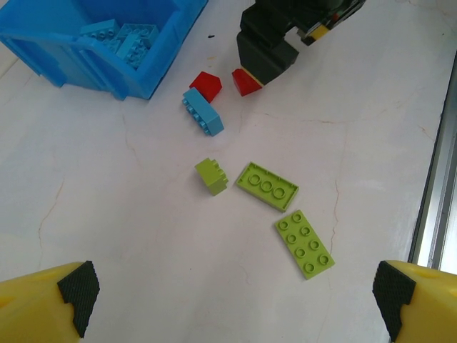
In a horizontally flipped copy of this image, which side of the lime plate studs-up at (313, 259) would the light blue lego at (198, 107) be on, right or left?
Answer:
right
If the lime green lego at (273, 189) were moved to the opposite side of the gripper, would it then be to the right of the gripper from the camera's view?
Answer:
no
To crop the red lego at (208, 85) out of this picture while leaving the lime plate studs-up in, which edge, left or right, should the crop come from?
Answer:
left
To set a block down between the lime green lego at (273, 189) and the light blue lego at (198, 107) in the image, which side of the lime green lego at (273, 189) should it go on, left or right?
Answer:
left
